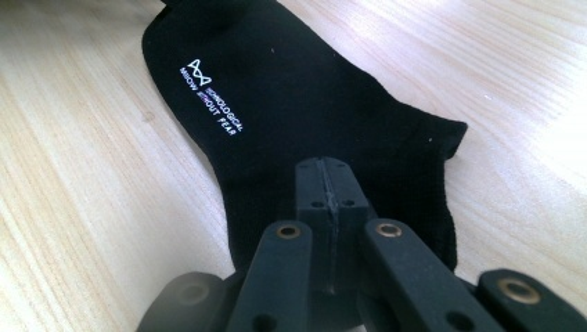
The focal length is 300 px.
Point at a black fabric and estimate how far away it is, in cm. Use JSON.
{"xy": [237, 58], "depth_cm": 14.7}
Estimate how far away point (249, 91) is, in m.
0.130
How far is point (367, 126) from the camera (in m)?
0.115
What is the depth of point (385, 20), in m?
0.178
